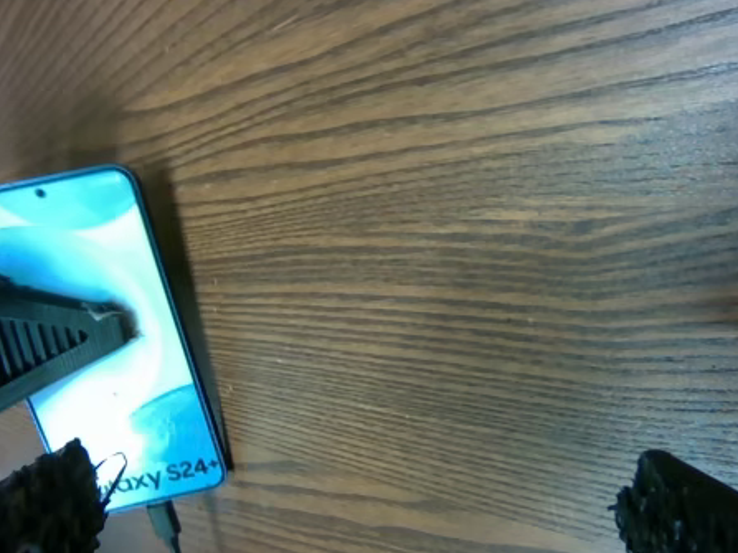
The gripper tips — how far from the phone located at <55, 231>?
Roughly 19 cm.
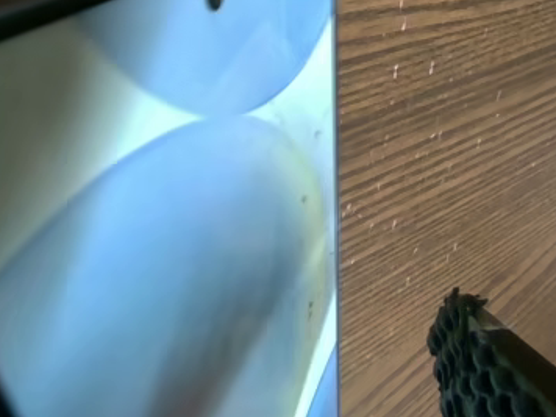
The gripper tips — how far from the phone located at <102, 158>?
Roughly 5 cm.
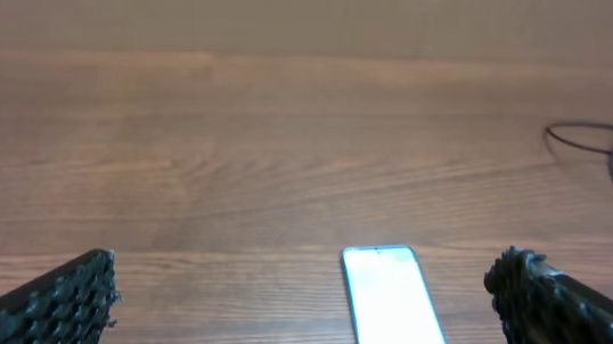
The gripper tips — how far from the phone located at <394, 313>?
Roughly 28 cm.
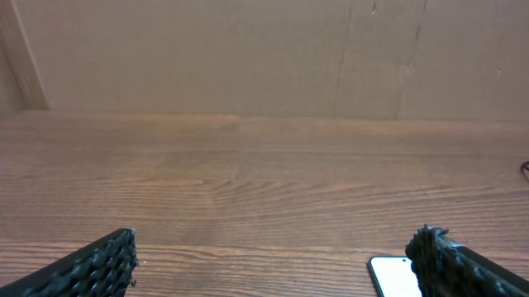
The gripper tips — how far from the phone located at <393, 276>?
Roughly 23 cm.
